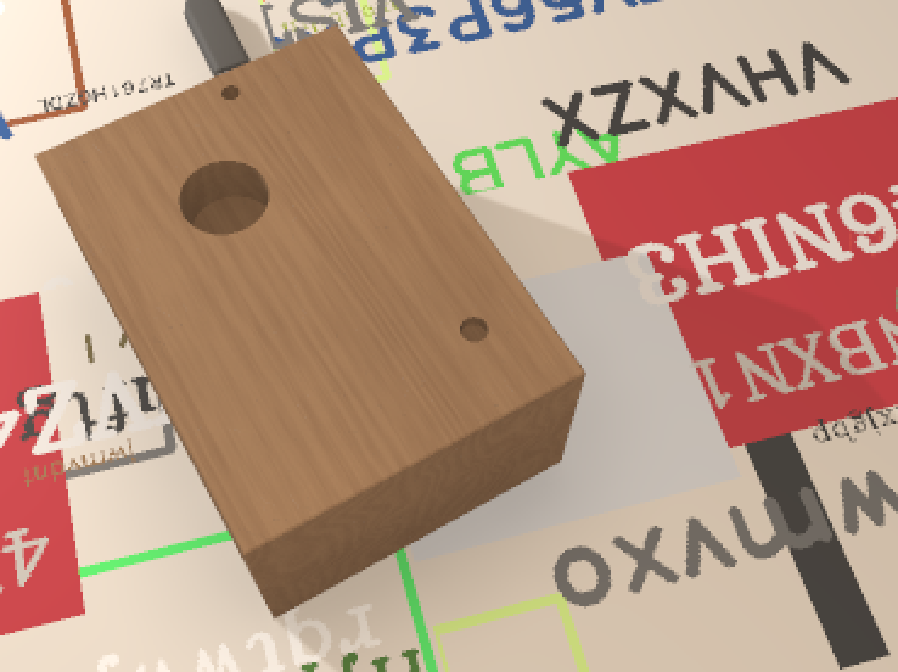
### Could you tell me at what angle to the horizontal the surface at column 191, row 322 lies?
0°

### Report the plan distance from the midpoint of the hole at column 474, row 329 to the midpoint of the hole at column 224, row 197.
0.08 m

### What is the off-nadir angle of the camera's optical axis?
29°

